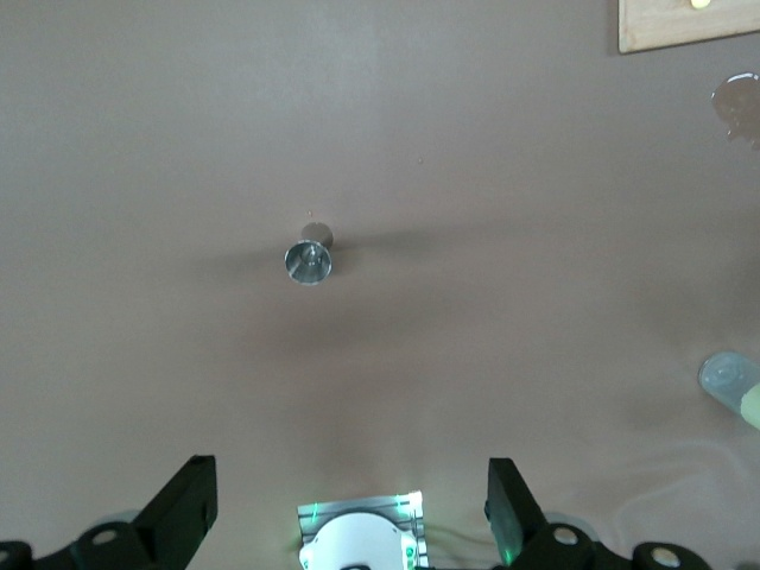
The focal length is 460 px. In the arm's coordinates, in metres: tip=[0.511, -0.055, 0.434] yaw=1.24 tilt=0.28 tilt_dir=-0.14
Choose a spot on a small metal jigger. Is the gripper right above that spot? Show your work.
Small metal jigger: pixel (309, 257)
Spot straight below the gripper: (355, 215)
Offset right in the picture ~ -0.048 m
Offset up in the picture ~ -0.020 m
Picture right, in the arm's axes = (cos(yaw), sin(yaw)) = (cos(1.24), sin(1.24)) = (0.325, 0.946)
Picture up, in the arm's axes = (-sin(yaw), cos(yaw)) = (-0.946, 0.325)
Move = offset right * picture right + offset up * picture up = -0.048 * (0.325, 0.946) + (-0.020) * (-0.946, 0.325) = (0.003, -0.052) m
Target = tip + move = (0.511, -0.055) + (0.003, -0.052) = (0.514, -0.107) m
Distance to move = sqrt(0.003**2 + (-0.052)**2) = 0.052 m
Lined up (within 0.02 m)? 0.052 >= 0.02, so no
